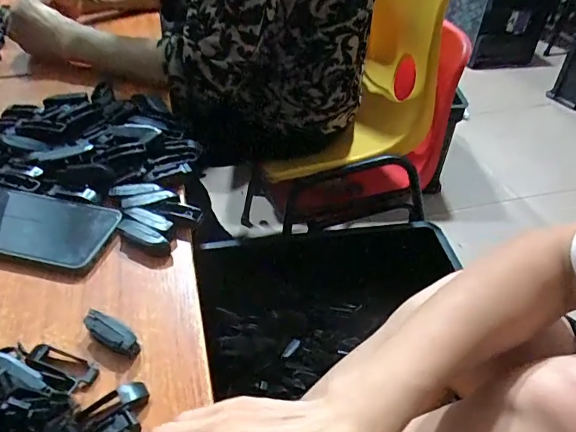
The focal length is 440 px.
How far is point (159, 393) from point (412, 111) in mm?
716

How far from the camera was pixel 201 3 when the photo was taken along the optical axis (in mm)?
578

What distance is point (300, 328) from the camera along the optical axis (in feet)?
2.681

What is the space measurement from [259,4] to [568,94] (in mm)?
1740

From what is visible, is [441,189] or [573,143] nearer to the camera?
[441,189]

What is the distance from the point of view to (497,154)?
56.19 inches

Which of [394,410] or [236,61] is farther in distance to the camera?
[236,61]

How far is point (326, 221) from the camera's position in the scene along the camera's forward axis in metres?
0.869

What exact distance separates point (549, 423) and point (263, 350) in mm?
566

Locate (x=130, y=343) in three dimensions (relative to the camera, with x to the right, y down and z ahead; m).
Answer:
(-0.117, 0.094, 0.328)

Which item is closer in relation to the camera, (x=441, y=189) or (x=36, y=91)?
(x=36, y=91)

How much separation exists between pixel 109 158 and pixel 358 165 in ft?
1.567

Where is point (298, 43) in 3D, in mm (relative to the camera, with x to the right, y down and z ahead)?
(17, -267, 689)

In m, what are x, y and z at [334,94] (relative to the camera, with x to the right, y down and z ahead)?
(0.080, -0.209, 0.767)

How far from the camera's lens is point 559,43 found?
94.28 inches

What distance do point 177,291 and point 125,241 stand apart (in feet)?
0.264

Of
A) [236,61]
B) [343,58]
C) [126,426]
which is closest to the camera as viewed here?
[126,426]

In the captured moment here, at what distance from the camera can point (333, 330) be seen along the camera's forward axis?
82.6 cm

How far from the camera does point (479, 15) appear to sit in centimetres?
203.9

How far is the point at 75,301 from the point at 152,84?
366 millimetres

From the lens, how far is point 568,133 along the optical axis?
1.588 meters

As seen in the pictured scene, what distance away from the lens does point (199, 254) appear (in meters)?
0.815

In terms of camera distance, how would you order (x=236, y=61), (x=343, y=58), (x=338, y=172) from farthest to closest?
1. (x=338, y=172)
2. (x=343, y=58)
3. (x=236, y=61)
